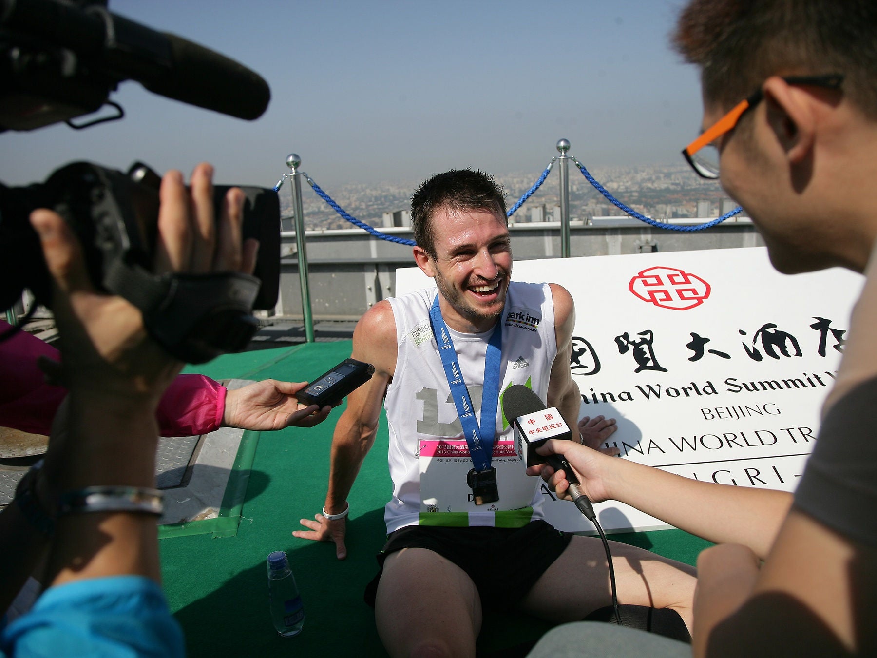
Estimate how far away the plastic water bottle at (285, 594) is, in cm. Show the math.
Opposite edges: (277, 551), (291, 636)
Physical size: about 33.4 cm
Apparent size = sqrt((291 - 277)^2 + (636 - 551)^2) = 86 px
Focal length: about 610 px
Distance = focal length * physical size / apparent size = 610 * 33.4 / 86 = 236.9 cm
